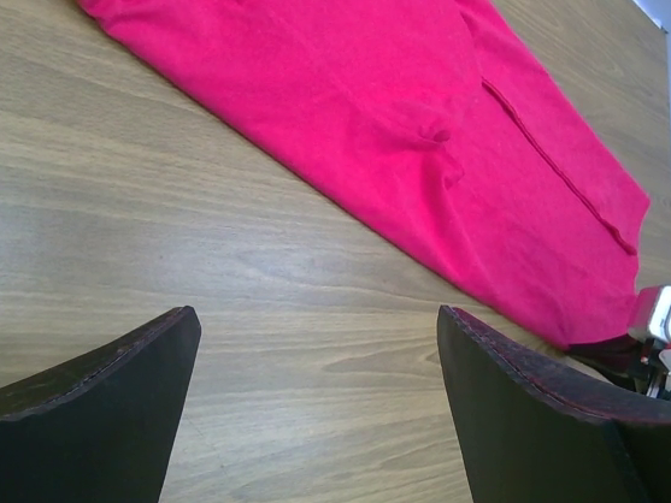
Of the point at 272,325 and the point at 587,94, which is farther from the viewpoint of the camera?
the point at 587,94

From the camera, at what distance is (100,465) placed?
0.295 feet

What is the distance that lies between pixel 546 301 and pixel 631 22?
49.8 centimetres

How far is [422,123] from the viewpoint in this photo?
368 mm

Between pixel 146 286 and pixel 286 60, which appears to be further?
pixel 286 60

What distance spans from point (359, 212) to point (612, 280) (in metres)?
0.398

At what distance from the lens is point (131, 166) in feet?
0.803

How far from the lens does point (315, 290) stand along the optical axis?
0.306 metres

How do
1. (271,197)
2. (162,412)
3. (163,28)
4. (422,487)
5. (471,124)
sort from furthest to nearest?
(471,124) → (422,487) → (271,197) → (163,28) → (162,412)

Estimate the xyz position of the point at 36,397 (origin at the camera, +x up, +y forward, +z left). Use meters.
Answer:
(-0.025, 0.079, 0.051)

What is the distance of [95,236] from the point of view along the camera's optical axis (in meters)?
0.231

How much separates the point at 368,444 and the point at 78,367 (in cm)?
26.4

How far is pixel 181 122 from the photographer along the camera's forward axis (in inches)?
10.36

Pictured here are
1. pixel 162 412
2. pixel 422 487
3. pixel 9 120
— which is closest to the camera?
pixel 162 412

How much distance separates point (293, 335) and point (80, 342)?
119 millimetres

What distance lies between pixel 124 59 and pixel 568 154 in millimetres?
457

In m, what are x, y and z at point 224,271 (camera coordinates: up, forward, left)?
(-0.011, 0.270, 0.063)

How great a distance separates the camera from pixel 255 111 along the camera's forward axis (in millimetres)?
279

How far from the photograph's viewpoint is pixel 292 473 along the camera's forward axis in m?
0.283

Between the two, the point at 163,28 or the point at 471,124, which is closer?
the point at 163,28

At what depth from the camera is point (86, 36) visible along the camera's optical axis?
23.8 centimetres

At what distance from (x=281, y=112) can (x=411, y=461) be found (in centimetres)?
26.3

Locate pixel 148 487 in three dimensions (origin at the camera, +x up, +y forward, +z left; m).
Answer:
(-0.058, 0.112, 0.046)
